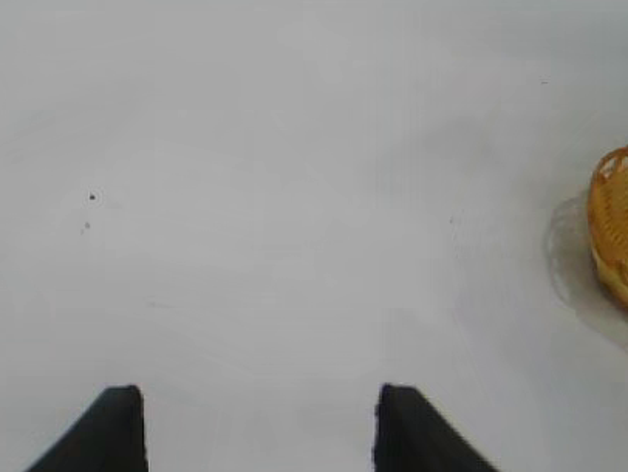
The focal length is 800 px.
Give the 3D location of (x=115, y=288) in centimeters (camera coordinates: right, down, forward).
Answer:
(-9.9, 2.6, 39.1)

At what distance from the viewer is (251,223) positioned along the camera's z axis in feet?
1.407

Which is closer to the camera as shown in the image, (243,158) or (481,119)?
(243,158)

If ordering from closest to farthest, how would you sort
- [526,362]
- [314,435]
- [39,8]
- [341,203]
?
1. [314,435]
2. [526,362]
3. [341,203]
4. [39,8]

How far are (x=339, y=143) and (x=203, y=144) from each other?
3.16 inches

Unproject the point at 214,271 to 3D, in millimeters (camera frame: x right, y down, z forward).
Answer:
(-51, 18, 406)

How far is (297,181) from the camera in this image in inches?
17.81

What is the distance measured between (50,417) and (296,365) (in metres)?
0.115

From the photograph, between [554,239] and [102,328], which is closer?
[102,328]

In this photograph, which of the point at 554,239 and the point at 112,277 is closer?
the point at 112,277

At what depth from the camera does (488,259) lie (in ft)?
1.447

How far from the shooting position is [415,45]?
21.25 inches

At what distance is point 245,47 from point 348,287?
0.612ft

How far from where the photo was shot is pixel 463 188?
470 millimetres

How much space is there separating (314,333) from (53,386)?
0.127 meters

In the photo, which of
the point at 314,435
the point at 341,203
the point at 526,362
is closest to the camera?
the point at 314,435

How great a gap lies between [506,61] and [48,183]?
308mm

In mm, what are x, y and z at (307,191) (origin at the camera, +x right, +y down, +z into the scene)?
(-4, -25, 449)

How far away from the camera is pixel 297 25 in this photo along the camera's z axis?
0.533 m

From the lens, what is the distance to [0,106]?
0.449 metres

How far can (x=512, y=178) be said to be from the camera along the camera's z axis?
0.481 m

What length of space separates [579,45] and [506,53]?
2.19 inches

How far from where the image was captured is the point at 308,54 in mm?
518
